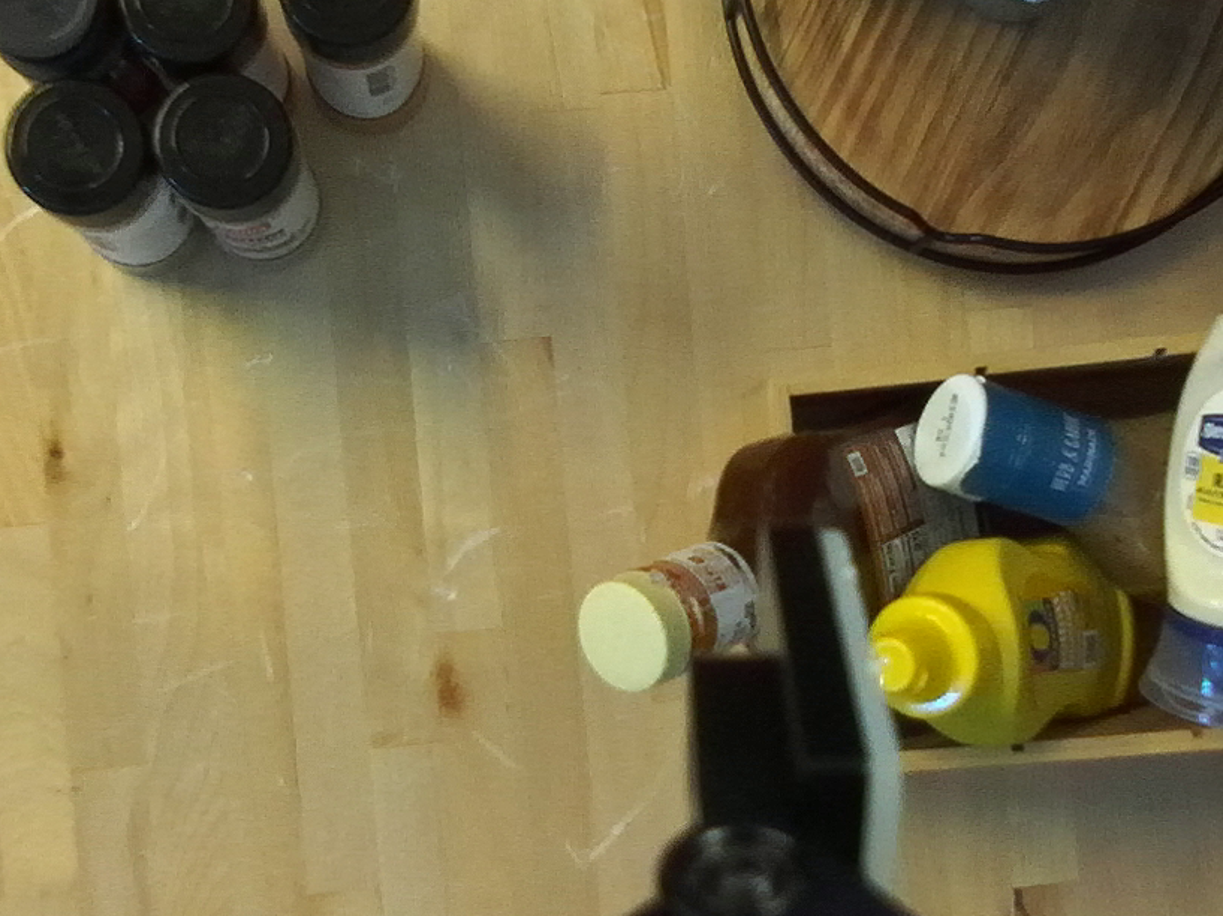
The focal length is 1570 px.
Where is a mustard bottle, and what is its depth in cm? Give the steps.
Position in the image: (1002, 650)
Edges: (977, 539), (1027, 739)
Span in pixels = sqrt((1027 - 977)^2 + (739 - 539)^2) = 206 px
Actual span ≈ 7.1 cm
Distance from the camera = focal length * actual span / span in pixels = 1570 * 7.1 / 206 = 54.1 cm
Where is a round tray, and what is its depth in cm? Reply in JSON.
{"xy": [1012, 144], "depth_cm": 61.6}
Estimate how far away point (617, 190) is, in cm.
62.6
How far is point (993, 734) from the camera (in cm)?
53.5
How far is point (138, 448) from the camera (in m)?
0.606
